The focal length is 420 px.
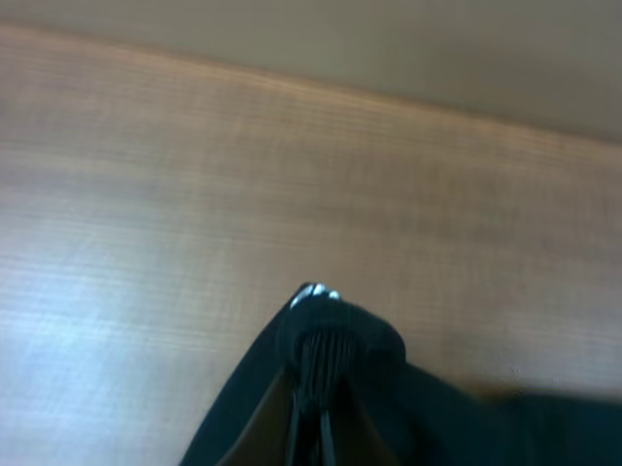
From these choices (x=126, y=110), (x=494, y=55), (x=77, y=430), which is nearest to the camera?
(x=77, y=430)

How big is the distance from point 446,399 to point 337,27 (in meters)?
0.22

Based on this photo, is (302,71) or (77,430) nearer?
(77,430)

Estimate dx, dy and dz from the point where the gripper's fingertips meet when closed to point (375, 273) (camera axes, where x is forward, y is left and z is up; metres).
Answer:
(0.158, -0.038, 0.009)

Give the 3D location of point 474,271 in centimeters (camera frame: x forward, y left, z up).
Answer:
(26.0, -10.2, -2.4)

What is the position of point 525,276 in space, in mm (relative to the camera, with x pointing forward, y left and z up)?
(262, -135, -27)

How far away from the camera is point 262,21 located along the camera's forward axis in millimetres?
249

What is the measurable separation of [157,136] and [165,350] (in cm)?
13.4

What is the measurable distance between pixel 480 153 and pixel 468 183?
1.03 inches

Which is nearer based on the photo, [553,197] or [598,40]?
[598,40]

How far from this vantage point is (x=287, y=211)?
0.856ft

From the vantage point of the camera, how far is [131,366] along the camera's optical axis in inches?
8.77

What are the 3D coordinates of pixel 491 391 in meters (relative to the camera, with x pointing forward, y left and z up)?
(0.236, -0.103, -0.090)

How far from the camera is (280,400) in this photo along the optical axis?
0.240 ft

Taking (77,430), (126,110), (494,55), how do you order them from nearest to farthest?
(77,430) → (494,55) → (126,110)

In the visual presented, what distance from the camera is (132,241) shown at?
0.25 meters

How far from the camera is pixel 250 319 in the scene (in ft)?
0.78

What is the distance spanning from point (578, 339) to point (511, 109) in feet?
0.51

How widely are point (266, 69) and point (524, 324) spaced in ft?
0.77

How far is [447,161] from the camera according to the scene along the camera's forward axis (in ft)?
0.93

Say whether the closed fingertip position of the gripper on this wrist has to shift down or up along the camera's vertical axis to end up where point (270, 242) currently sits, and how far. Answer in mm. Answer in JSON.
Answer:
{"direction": "up", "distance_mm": 28}

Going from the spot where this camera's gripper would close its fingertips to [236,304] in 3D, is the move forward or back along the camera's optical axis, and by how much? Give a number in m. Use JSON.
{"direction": "forward", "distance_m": 0.144}

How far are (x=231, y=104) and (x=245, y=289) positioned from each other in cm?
12.7

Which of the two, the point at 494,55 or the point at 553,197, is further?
the point at 553,197

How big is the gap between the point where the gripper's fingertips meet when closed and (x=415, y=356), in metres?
0.16

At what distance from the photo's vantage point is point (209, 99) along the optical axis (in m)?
0.28

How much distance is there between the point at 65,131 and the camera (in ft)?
0.87
